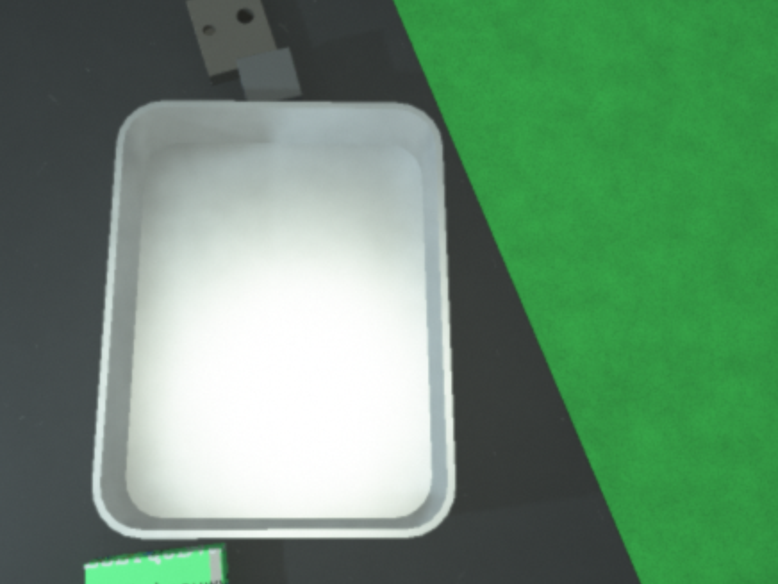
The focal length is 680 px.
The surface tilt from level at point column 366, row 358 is 0 degrees.
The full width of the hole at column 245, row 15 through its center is 13 mm.
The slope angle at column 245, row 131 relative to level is 90 degrees.
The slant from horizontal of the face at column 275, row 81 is 0 degrees.
